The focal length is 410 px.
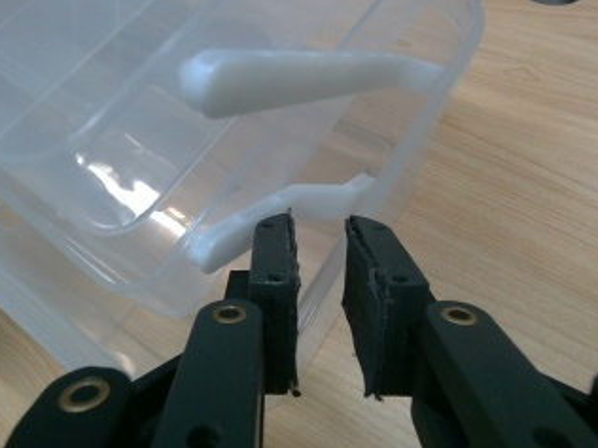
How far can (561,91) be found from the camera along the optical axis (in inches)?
10.31

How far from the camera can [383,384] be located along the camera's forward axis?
3.14 inches

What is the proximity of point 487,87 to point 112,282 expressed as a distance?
256 mm

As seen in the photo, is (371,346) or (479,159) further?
(479,159)

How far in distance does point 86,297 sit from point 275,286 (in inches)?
7.20

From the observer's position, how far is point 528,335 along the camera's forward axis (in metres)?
0.194

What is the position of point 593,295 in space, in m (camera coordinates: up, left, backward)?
(-0.034, -0.140, -0.200)

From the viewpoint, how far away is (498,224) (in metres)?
0.222

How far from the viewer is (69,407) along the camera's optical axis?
0.052 m

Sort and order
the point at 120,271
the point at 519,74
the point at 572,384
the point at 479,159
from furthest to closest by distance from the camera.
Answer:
the point at 519,74, the point at 479,159, the point at 120,271, the point at 572,384

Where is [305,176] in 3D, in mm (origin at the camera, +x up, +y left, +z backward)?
(28, -4, -244)

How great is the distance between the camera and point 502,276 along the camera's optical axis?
0.208 meters

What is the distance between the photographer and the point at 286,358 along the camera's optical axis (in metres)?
0.079

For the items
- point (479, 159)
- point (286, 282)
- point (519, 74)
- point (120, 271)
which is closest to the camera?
point (286, 282)

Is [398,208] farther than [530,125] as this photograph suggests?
No

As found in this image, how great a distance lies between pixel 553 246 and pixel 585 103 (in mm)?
106

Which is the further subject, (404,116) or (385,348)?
(404,116)

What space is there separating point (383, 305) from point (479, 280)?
15.1cm

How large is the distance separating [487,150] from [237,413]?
237mm

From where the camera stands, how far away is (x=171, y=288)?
212 millimetres

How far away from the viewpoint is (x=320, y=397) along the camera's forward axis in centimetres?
18.7

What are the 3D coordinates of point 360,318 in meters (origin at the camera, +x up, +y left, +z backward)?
(-0.020, -0.013, -0.089)
